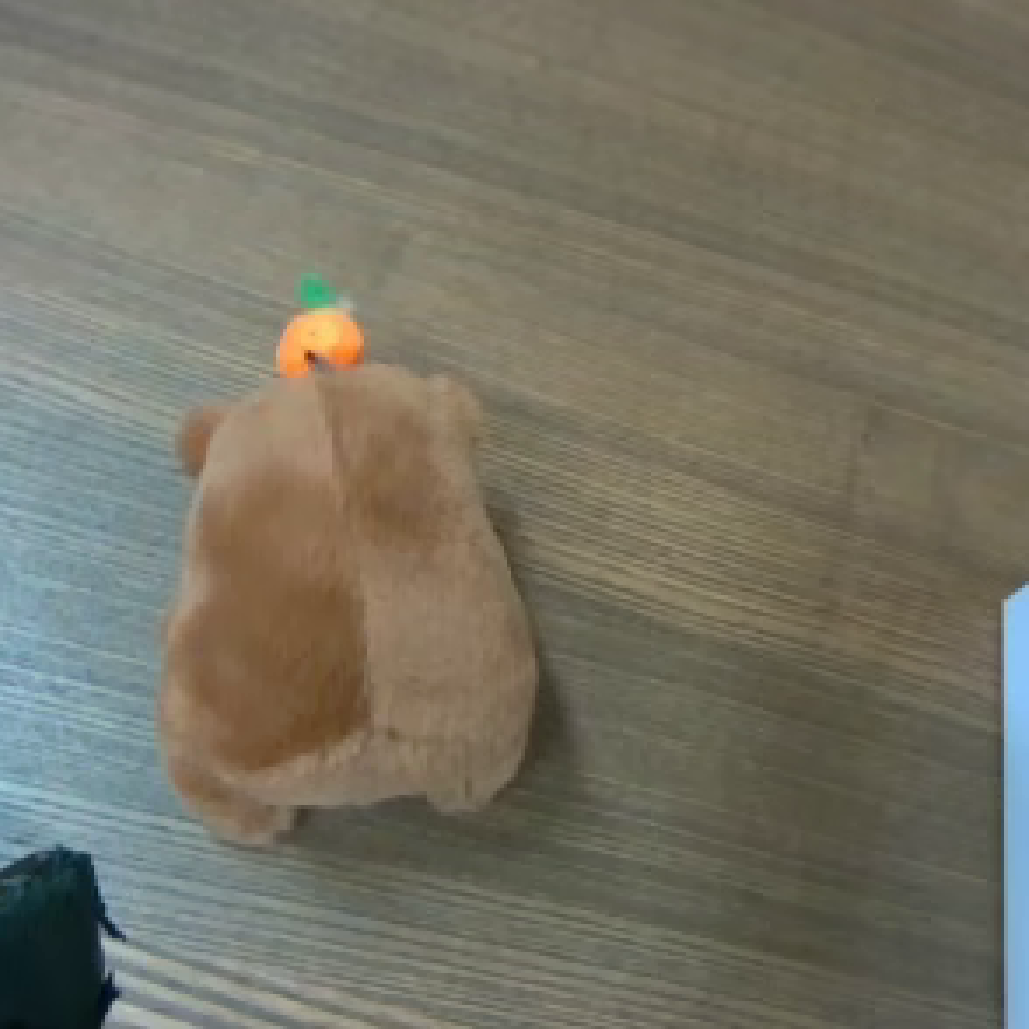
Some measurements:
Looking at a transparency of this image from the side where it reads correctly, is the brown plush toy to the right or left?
Left
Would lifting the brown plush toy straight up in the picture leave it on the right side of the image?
No
